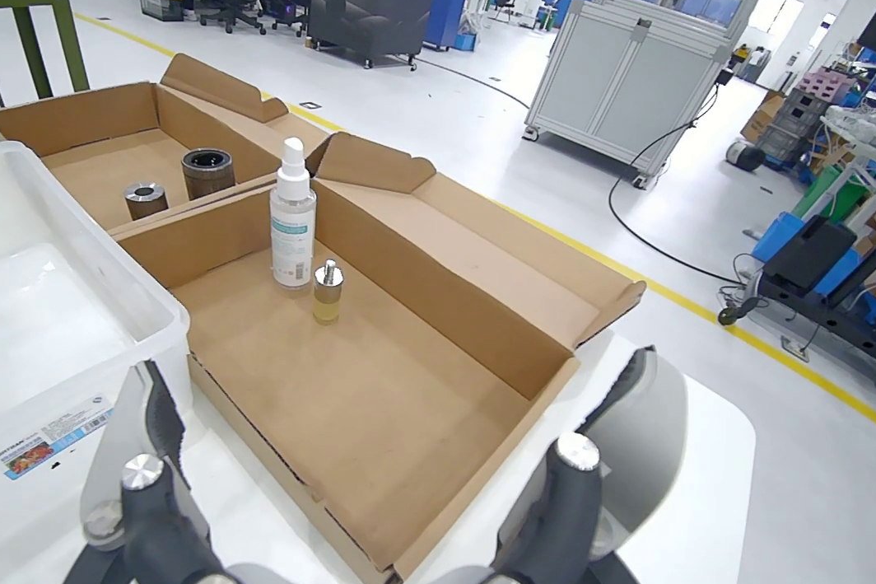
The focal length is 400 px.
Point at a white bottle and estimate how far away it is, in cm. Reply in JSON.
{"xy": [294, 202], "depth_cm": 33.5}
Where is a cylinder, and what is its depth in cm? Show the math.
Location: (206, 169)
Opposite edges: (183, 176), (232, 167)
Span in the image = sqrt((232 - 183)^2 + (176 - 167)^2) = 50 px
Actual span: about 5.0 cm
Depth = focal length * actual span / span in the image = 400 * 5.0 / 50 = 40.0 cm
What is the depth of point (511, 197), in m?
2.072
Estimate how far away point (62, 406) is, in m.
0.204
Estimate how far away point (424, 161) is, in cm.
57.7
